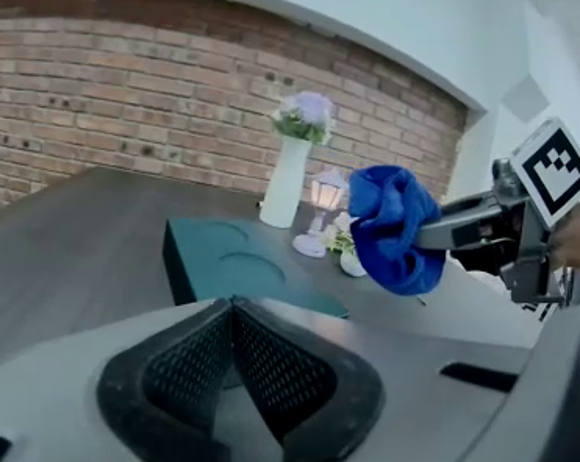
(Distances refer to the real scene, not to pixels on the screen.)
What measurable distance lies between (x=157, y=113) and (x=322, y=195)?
0.614 m

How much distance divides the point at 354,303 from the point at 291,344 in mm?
355

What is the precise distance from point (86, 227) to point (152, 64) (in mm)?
612

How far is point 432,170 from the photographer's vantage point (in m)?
1.173

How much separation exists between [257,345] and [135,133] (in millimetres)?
826

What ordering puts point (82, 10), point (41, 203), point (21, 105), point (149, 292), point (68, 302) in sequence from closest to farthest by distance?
1. point (68, 302)
2. point (149, 292)
3. point (41, 203)
4. point (82, 10)
5. point (21, 105)

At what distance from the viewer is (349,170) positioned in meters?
0.989

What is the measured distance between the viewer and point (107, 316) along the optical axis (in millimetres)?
207

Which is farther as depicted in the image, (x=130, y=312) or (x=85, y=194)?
(x=85, y=194)

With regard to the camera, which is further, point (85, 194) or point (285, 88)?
point (285, 88)

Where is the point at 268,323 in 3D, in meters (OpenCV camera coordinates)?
(-0.007, 0.037, 0.094)

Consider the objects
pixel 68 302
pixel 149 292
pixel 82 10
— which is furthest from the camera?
pixel 82 10

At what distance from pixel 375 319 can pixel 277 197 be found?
14.23 inches

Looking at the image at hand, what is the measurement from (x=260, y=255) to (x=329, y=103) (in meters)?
0.426

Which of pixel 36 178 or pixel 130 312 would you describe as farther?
pixel 36 178

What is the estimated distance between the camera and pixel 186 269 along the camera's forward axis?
236mm

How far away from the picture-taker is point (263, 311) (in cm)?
10.5

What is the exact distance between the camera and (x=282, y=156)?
591 mm

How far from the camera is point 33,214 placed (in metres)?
0.271

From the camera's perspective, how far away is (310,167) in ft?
3.019

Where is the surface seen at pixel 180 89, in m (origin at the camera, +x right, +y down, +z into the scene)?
(-0.348, -0.471, 0.633)

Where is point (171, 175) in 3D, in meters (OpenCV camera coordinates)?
(-0.413, -0.189, 0.741)

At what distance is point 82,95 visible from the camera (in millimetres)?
506
